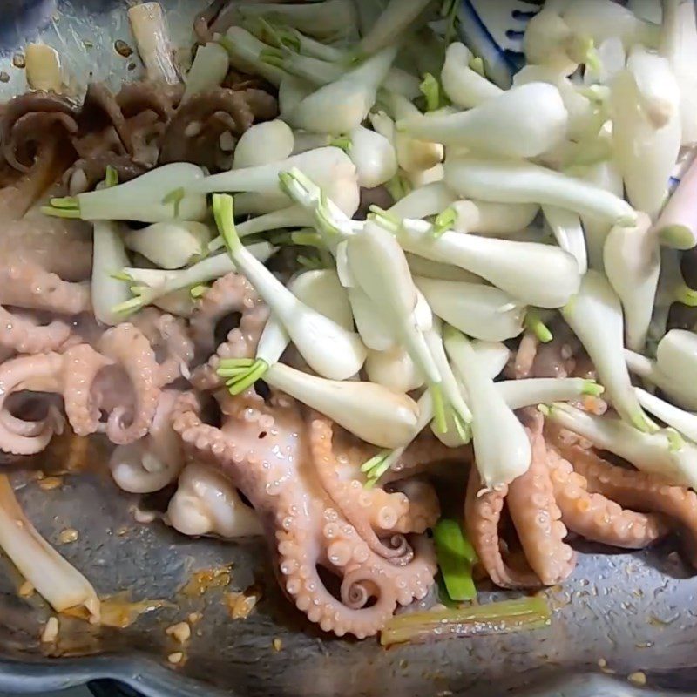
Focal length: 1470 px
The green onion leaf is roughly 13 millimeters across.
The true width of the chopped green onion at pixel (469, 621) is 9 millimeters.
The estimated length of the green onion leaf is 27 millimeters.
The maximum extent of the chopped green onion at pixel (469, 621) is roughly 55 millimeters.
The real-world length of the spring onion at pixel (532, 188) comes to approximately 60 millimeters.
